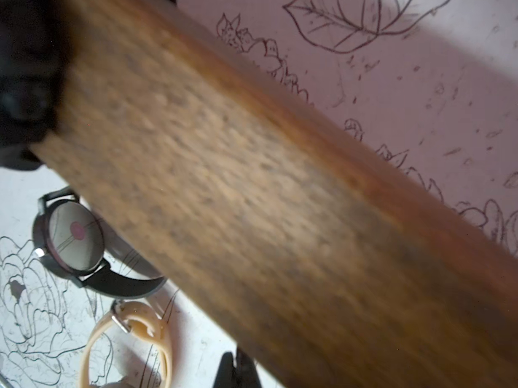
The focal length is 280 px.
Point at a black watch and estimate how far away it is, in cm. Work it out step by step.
Location: (66, 230)
Endpoints: (39, 210), (133, 298)
Size in the image = √((133 − 39)² + (298 − 210)²) = 129 px
Real size ≈ 6.1 cm
Depth = focal length × real size / size in the image = 280 × 6.1 / 129 = 13.2 cm
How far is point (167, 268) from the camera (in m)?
0.07
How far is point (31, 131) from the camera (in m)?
0.07
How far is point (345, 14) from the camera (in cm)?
11.9
